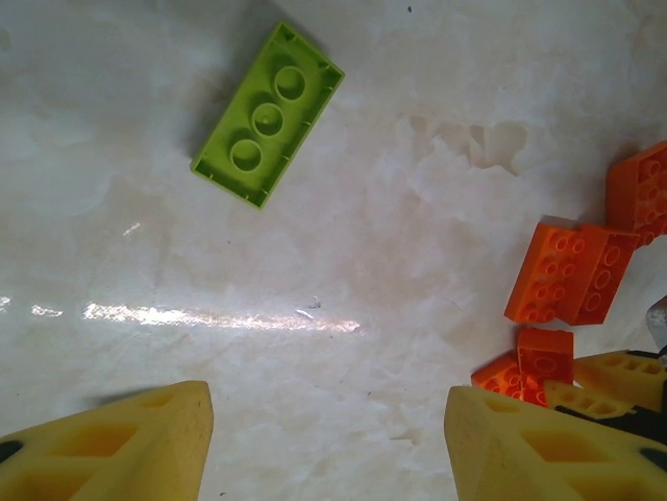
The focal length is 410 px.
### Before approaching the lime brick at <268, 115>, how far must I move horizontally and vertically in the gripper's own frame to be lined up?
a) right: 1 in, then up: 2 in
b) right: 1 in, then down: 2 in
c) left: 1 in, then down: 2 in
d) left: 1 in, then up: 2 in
d)

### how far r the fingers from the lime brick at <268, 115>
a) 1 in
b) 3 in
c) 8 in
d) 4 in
d)

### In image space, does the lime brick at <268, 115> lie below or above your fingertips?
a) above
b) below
a)

